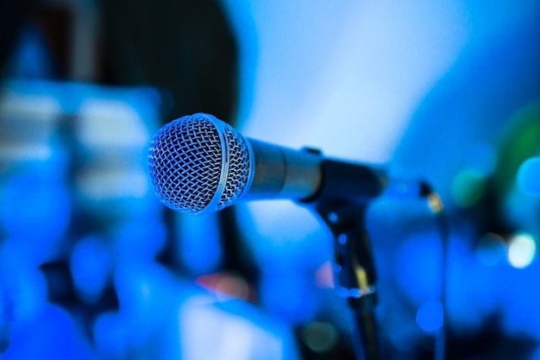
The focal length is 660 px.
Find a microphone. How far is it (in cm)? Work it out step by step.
Pixel: (249, 170)
Endpoints: (148, 157), (420, 191)
Size in pixels = √((420 - 148)² + (191 - 157)²) = 274 px
Actual size ≈ 14.1 cm
Distance = focal length × actual size / size in pixels = 660 × 14.1 / 274 = 34.0 cm
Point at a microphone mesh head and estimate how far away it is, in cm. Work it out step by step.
Pixel: (199, 164)
Endpoints: (148, 161), (251, 166)
Size in pixels = √((251 - 148)² + (166 - 161)²) = 103 px
Actual size ≈ 5.2 cm
Distance = focal length × actual size / size in pixels = 660 × 5.2 / 103 = 33.3 cm
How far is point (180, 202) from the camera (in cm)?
33.2
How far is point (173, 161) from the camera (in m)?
0.335
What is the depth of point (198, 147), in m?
0.334
